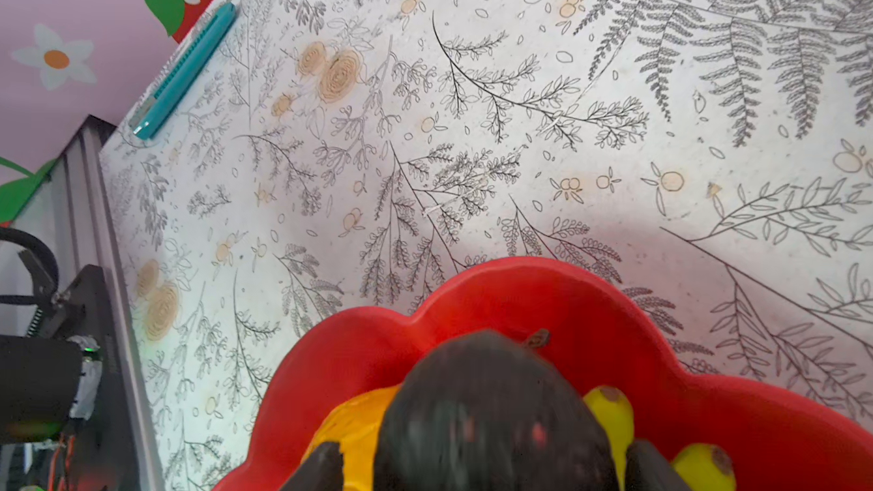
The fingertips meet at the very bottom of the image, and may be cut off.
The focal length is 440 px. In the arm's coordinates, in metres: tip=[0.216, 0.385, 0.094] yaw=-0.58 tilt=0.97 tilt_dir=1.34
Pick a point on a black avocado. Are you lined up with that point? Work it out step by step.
Black avocado: at (495, 467)
Where the gripper would land if it went straight down: (485, 470)
Gap right in the picture ~ 0.009 m
Gap up in the picture ~ 0.002 m
Picture right, in the arm's axes = (cos(yaw), sin(yaw)) = (cos(-0.58), sin(-0.58)) = (0.836, -0.548)
Picture up, in the arm's axes = (-sin(yaw), cos(yaw)) = (0.548, 0.836)
Move = gap right * picture right + gap up * picture up = 0.009 * (0.836, -0.548) + 0.002 * (0.548, 0.836) = (0.009, -0.003) m
Target = tip + move = (0.216, 0.385) + (0.009, -0.003) = (0.225, 0.382) m
Distance to move = sqrt(0.009**2 + (-0.003)**2) = 0.009 m
Lined up (within 0.02 m)? 0.009 < 0.02, so yes
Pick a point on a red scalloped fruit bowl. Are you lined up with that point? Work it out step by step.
Red scalloped fruit bowl: at (814, 448)
Where the gripper would land if it went straight down: (485, 470)
Gap right in the picture ~ 0.066 m
Gap up in the picture ~ 0.006 m
Picture right, in the arm's axes = (cos(yaw), sin(yaw)) = (cos(-0.58), sin(-0.58)) = (0.836, -0.548)
Picture up, in the arm's axes = (-sin(yaw), cos(yaw)) = (0.548, 0.836)
Move = gap right * picture right + gap up * picture up = 0.066 * (0.836, -0.548) + 0.006 * (0.548, 0.836) = (0.058, -0.031) m
Target = tip + move = (0.216, 0.385) + (0.058, -0.031) = (0.274, 0.354) m
Distance to move = sqrt(0.058**2 + (-0.031)**2) = 0.066 m
Lined up (within 0.02 m)? 0.066 >= 0.02, so no
